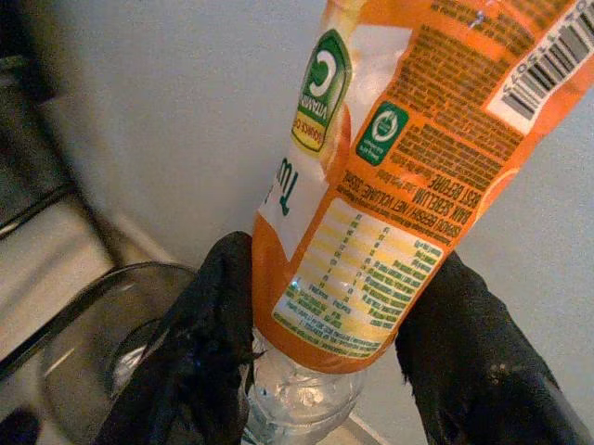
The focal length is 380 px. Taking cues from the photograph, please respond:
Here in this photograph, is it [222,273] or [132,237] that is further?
[132,237]

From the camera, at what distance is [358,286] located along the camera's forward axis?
65 millimetres

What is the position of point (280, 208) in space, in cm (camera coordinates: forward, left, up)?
(6.9, 0.3, 0.2)

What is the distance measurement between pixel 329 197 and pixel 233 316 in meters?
0.026

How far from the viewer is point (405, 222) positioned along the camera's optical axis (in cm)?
6.0

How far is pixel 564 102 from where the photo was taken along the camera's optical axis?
2.38 inches

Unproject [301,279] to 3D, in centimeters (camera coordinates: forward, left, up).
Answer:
(6.7, -0.1, -1.0)

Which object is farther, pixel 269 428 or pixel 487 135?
pixel 269 428

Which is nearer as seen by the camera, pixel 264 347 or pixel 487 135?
pixel 487 135

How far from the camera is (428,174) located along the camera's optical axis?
2.30 inches

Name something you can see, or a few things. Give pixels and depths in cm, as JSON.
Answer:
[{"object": "orange-labelled plastic bottle", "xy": [399, 167], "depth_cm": 5.8}]

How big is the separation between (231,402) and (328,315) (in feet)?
0.072

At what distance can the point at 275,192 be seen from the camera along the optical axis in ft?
0.237

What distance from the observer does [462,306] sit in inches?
2.52

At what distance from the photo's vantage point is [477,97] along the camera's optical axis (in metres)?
0.056

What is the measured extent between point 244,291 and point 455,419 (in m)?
0.042

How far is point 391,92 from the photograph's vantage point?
0.056m

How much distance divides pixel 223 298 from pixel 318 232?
20 millimetres
